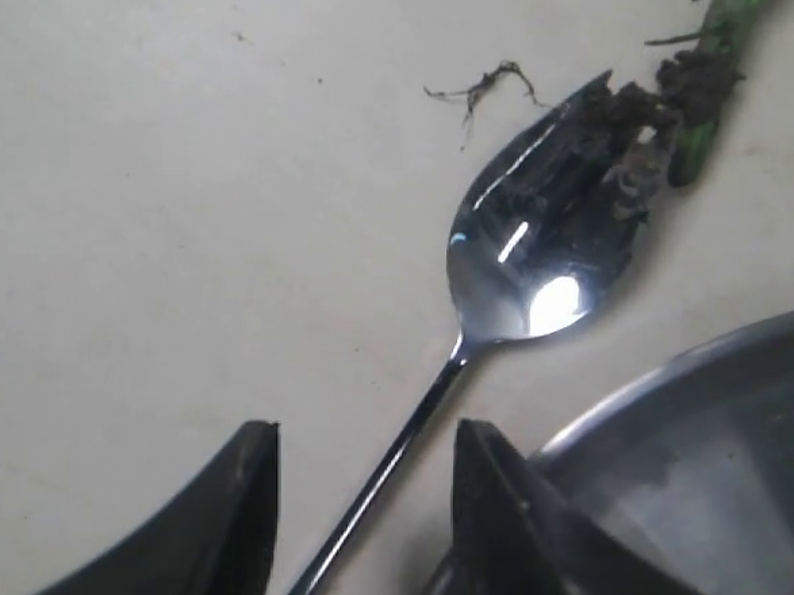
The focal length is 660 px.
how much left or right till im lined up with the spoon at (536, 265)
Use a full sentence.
I need to move sideways to line up with the spoon at (536, 265), and the move is 1.5 in right.
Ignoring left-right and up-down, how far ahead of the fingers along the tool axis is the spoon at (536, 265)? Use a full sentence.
The remaining forward travel before the fingers are even with the spoon at (536, 265) is 1.6 in.
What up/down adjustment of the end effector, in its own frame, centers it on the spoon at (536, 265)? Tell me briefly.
The gripper should go 1.0 in up.
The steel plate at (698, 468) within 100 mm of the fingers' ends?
Yes.
